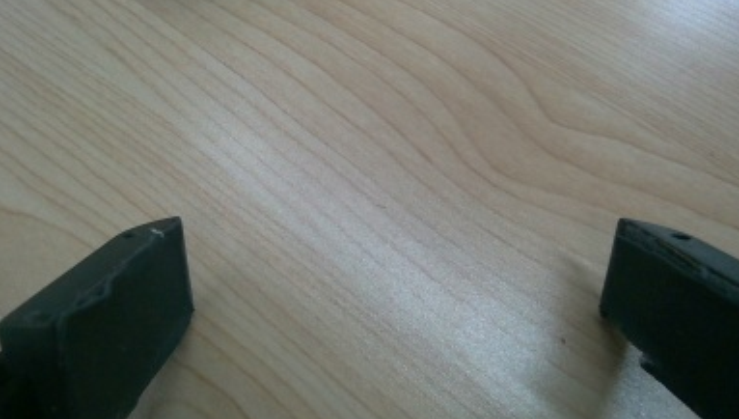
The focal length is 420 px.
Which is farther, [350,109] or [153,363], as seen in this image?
[350,109]

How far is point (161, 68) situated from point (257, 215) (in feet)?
0.204

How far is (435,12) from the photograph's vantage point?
0.465 feet

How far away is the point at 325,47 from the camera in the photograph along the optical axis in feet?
0.439

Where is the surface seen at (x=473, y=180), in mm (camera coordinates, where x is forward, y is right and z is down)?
(113, 28, -8)

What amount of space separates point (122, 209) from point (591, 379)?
120mm

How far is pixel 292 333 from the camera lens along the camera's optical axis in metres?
0.095

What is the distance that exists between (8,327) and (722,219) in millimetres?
148

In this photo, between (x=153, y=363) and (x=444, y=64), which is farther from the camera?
(x=444, y=64)

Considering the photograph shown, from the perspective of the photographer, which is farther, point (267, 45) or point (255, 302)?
point (267, 45)

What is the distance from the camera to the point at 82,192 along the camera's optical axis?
110 mm

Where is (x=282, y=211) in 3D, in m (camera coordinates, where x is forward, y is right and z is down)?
(0.108, -0.023, 0.001)

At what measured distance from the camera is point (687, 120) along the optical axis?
0.124 metres

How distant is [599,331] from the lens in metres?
0.097

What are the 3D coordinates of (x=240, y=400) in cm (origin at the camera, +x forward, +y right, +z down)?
(8.9, -2.8, 4.1)

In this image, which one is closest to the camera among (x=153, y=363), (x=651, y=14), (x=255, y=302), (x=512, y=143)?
(x=153, y=363)

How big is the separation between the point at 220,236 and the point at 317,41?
7.1cm

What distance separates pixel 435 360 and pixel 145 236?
0.064 meters

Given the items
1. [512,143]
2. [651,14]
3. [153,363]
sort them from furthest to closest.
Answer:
[651,14] → [512,143] → [153,363]

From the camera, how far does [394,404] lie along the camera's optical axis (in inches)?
3.51

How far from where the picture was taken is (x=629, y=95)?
0.417 feet

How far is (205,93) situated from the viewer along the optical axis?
125 millimetres

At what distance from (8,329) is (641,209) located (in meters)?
0.131
